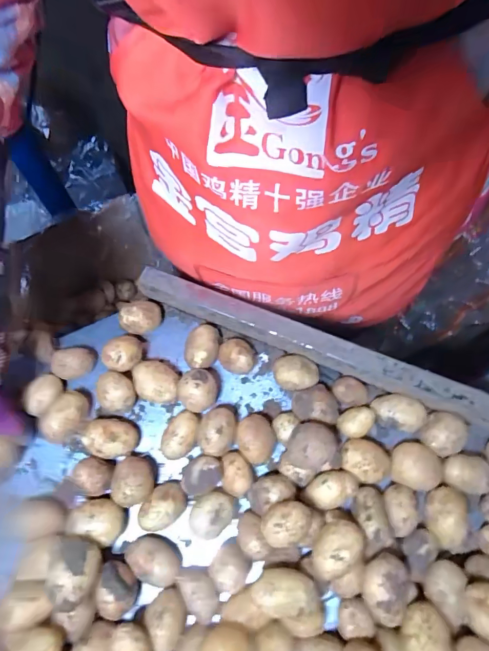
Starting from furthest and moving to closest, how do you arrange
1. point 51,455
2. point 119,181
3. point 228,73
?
1. point 119,181
2. point 51,455
3. point 228,73

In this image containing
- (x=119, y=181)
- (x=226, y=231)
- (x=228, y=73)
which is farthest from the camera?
(x=119, y=181)

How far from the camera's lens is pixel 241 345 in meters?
0.483

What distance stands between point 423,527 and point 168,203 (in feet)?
1.429

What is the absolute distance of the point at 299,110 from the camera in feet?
0.835

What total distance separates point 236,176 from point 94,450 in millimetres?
334

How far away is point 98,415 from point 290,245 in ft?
1.032

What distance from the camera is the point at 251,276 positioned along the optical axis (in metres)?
0.457

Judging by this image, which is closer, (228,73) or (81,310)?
(228,73)

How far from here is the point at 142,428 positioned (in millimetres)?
495

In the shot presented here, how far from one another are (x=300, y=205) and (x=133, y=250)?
54.3 cm

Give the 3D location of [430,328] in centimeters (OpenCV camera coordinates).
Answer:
(42.5, 0.8, 93.1)

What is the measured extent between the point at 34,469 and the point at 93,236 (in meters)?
0.408

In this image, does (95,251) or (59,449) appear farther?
(95,251)

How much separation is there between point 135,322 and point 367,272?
0.288 metres

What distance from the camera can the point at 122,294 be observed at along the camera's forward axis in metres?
0.867

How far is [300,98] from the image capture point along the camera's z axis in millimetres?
251

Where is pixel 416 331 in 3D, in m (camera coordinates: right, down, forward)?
(0.410, 0.014, 0.966)

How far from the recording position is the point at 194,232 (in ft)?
1.420

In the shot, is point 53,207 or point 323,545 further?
point 53,207

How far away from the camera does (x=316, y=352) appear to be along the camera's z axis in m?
0.477

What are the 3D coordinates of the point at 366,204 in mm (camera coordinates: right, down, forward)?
(104, -103, 347)

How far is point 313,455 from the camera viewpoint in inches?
16.21
